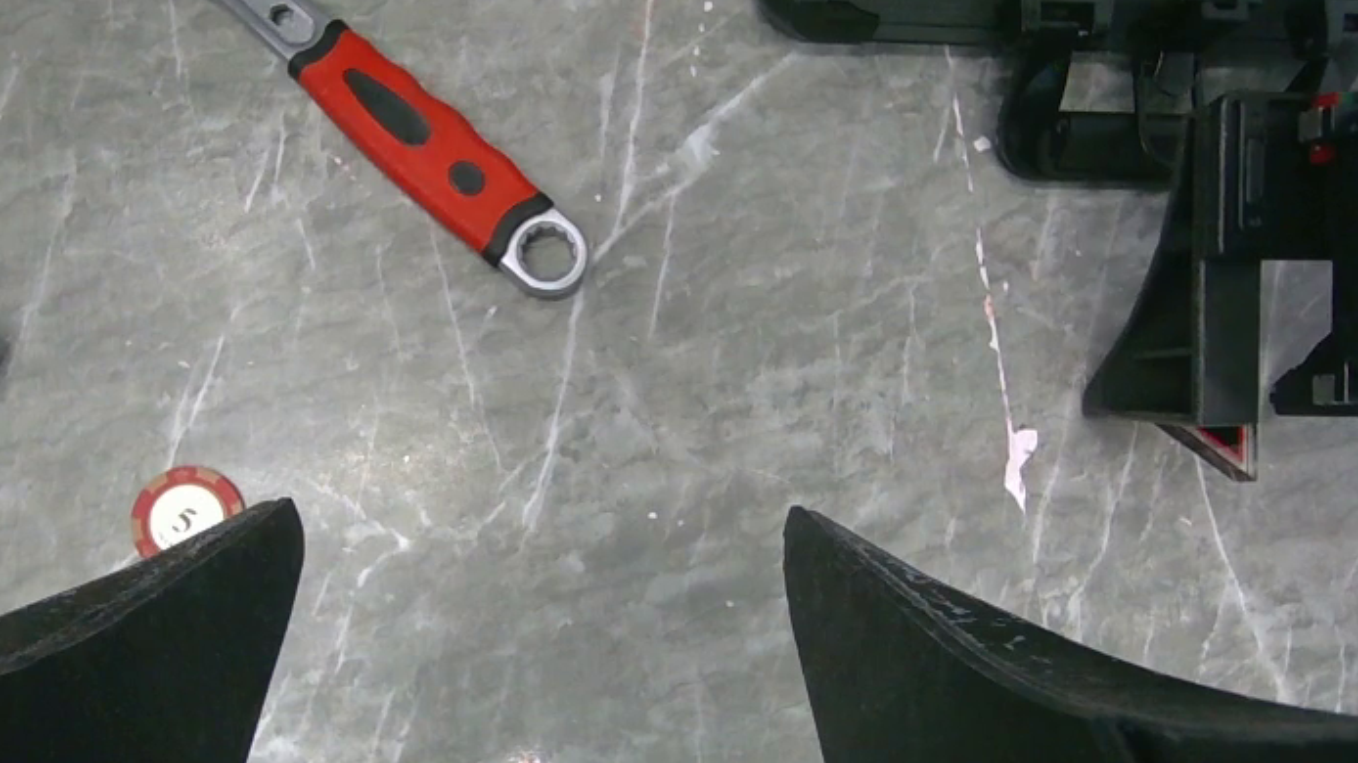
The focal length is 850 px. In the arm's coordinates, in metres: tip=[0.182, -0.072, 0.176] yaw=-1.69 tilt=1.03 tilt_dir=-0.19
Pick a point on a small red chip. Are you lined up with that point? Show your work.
Small red chip: at (186, 499)
Going straight down, the gripper lands at: (504, 532)
Error right in the picture ~ -0.116 m
Error up in the picture ~ 0.010 m
Picture right, in the arm's axes = (cos(yaw), sin(yaw)) = (cos(-1.69), sin(-1.69)) = (-0.119, -0.993)
Picture up, in the arm's axes = (-sin(yaw), cos(yaw)) = (0.993, -0.119)
Move = error right * picture right + error up * picture up = -0.116 * (-0.119, -0.993) + 0.010 * (0.993, -0.119) = (0.024, 0.114) m
Target = tip + move = (0.182, -0.072) + (0.024, 0.114) = (0.206, 0.042) m
Distance to move = sqrt(0.024**2 + 0.114**2) = 0.116 m
Lined up (within 0.02 m)? 0.116 >= 0.02, so no
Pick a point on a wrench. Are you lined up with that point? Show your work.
Wrench: at (406, 128)
Going straight down, the gripper lands at: (504, 532)
Error right in the picture ~ -0.041 m
Error up in the picture ~ 0.148 m
Picture right, in the arm's axes = (cos(yaw), sin(yaw)) = (cos(-1.69), sin(-1.69)) = (-0.119, -0.993)
Picture up, in the arm's axes = (-sin(yaw), cos(yaw)) = (0.993, -0.119)
Move = error right * picture right + error up * picture up = -0.041 * (-0.119, -0.993) + 0.148 * (0.993, -0.119) = (0.152, 0.023) m
Target = tip + move = (0.182, -0.072) + (0.152, 0.023) = (0.334, -0.049) m
Distance to move = sqrt(0.152**2 + 0.023**2) = 0.154 m
Lined up (within 0.02 m)? 0.154 >= 0.02, so no
